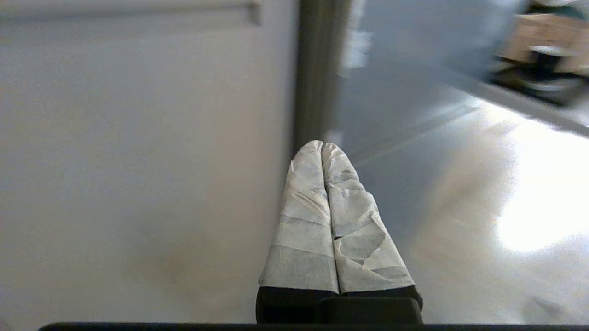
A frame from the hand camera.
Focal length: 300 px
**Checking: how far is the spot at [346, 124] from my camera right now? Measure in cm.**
Roughly 54.5 centimeters.

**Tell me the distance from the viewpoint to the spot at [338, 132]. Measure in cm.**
Roughly 55.1 centimeters.

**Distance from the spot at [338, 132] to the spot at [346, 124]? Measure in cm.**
Roughly 2.0 centimeters.

